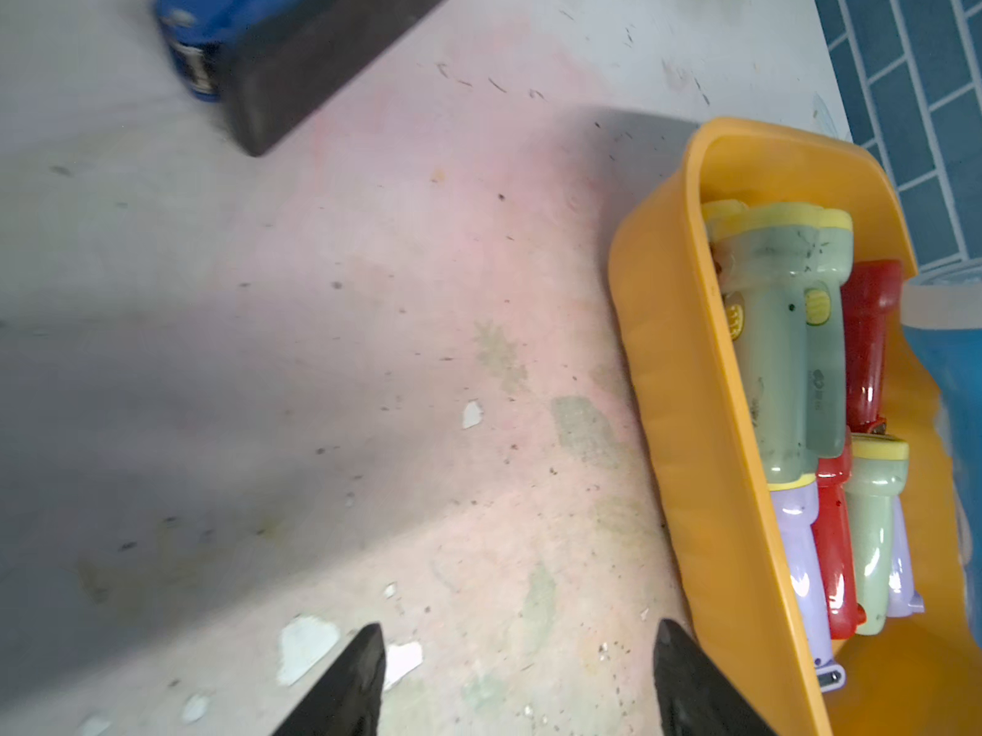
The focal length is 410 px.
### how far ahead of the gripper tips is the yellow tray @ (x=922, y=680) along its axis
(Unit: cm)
10.8 cm

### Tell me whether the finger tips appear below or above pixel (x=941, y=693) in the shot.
above

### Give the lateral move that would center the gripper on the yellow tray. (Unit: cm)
right by 28.0 cm

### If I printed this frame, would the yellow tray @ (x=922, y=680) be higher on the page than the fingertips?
no

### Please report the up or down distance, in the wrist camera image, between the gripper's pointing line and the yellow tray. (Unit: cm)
down by 20.9 cm

